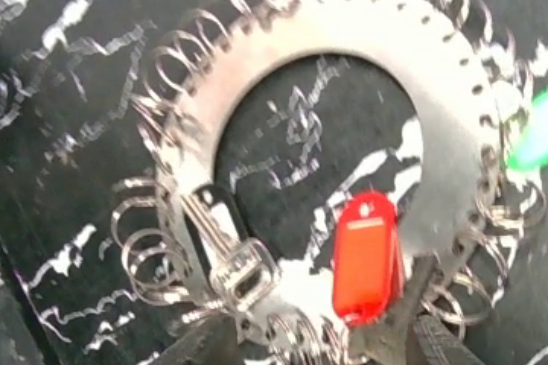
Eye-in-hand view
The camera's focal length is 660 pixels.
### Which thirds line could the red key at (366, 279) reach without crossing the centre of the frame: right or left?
right

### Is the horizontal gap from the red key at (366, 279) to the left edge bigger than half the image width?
yes

